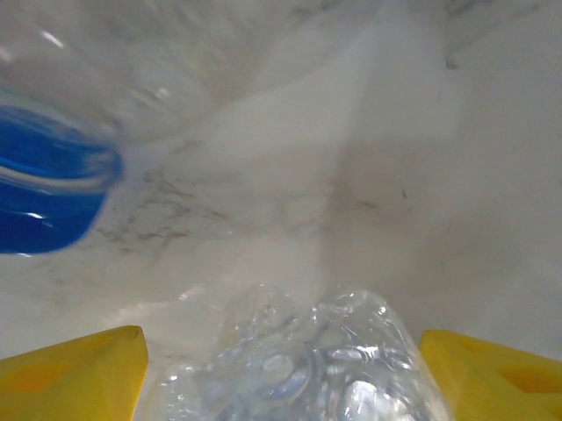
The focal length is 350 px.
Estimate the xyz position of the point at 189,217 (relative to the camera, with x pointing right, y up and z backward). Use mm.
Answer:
(-25, -1, -96)

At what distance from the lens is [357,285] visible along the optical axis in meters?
0.106

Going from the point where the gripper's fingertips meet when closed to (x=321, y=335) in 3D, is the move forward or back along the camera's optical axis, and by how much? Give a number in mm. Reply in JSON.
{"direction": "forward", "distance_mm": 17}

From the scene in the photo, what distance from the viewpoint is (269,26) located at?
3.18 inches

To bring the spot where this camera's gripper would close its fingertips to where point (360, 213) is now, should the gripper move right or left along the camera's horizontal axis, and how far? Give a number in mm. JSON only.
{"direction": "right", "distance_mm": 22}

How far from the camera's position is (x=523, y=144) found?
94mm

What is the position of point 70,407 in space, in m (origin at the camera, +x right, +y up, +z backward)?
(-0.038, -0.035, -0.063)

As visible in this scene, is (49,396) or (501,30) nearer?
(49,396)

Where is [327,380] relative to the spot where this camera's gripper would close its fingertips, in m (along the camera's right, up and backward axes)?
(0.014, -0.017, -0.015)

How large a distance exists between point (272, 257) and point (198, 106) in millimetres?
46

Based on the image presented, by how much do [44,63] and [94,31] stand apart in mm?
15

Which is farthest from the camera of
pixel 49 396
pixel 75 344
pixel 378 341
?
pixel 378 341

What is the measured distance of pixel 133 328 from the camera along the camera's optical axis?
8.8cm

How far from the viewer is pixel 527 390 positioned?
7.1cm

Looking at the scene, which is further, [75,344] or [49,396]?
[75,344]

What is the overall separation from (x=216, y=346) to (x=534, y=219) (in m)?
0.105

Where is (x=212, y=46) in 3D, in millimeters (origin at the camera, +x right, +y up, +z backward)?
(-16, 40, -81)

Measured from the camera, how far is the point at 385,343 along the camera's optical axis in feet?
0.361

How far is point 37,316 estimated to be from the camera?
0.342 feet

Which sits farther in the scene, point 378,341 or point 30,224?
point 378,341

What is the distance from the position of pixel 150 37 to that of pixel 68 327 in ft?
0.290

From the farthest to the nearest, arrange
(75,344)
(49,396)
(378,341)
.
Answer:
1. (378,341)
2. (75,344)
3. (49,396)

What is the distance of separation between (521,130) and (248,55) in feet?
0.245

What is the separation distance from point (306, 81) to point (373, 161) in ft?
0.091

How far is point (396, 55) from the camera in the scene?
0.277 feet

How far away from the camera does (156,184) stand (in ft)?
0.303

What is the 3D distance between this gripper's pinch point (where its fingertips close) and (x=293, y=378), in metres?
0.022
